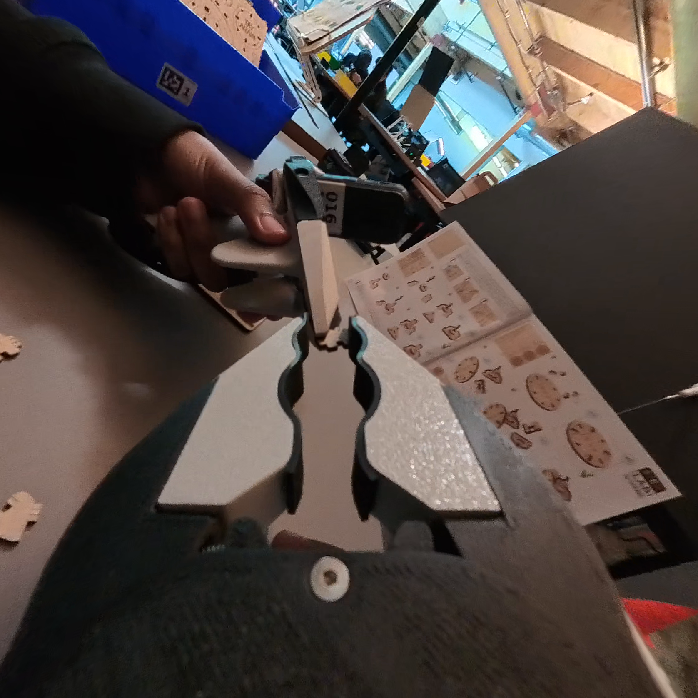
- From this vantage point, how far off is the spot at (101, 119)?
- 17.7cm
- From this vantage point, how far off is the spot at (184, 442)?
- 7.4cm
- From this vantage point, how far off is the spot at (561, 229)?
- 41.4cm
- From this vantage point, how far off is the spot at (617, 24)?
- 421.9cm
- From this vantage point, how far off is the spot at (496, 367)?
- 34.8cm
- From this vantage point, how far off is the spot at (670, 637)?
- 256.7cm
